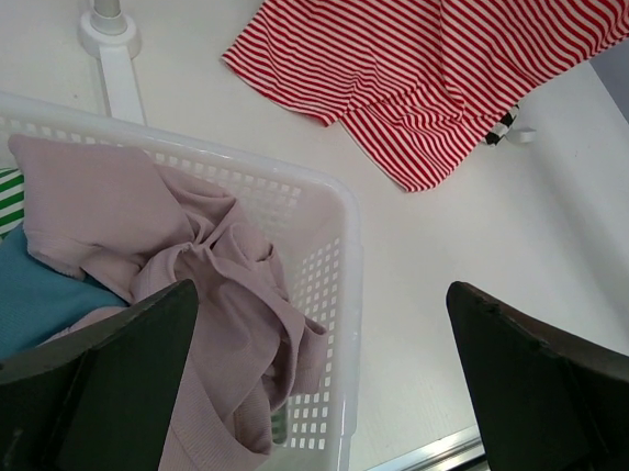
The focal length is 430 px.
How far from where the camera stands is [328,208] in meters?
0.375

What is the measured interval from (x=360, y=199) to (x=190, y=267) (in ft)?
0.824

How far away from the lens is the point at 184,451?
0.237 meters

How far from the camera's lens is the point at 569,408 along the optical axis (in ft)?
0.242

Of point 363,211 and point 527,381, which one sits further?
point 363,211

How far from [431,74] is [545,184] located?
246mm

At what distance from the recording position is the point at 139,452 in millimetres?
104

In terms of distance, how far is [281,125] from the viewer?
1.674 ft

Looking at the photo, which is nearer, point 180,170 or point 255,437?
point 255,437

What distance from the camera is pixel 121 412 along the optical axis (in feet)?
0.311

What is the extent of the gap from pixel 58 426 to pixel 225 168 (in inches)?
11.72

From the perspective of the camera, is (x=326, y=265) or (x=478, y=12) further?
(x=478, y=12)

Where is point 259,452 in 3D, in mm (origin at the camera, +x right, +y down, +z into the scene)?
(-34, 135, 266)

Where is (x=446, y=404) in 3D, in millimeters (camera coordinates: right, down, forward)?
(132, 170, 424)

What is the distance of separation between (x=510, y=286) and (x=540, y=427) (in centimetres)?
46.5

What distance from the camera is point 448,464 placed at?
401 millimetres

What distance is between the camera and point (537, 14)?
0.428m

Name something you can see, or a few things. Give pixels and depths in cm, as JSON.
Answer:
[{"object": "crumpled mauve garment", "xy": [143, 219], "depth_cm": 28.7}, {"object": "blue cloth", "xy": [22, 284], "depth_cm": 25.4}]
